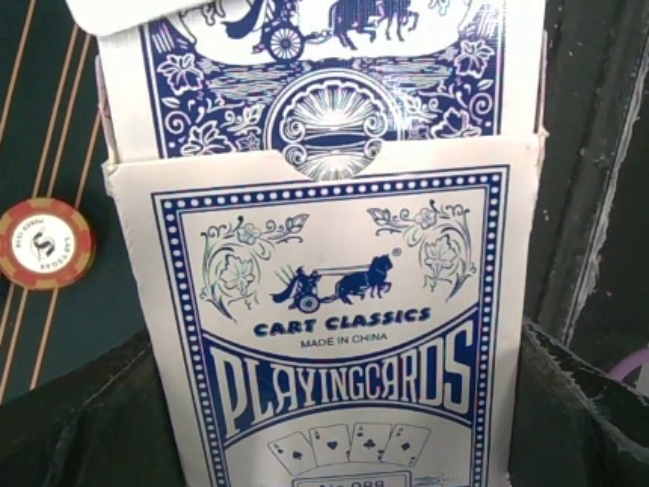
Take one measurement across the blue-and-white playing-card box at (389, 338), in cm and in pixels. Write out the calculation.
Physical size ≈ 6.1 cm
Opposite edges: (155, 354), (518, 330)
Size in pixels = √((518 − 155)² + (354 − 330)²) = 364 px
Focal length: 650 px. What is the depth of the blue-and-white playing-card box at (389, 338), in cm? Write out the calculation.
Depth = focal length × physical size / size in pixels = 650 × 6.1 / 364 = 10.9 cm
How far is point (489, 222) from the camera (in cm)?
10.4
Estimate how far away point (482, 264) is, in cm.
10.7
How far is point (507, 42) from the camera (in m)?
0.09
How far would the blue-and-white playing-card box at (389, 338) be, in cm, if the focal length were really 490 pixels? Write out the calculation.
Depth = focal length × physical size / size in pixels = 490 × 6.1 / 364 = 8.2 cm
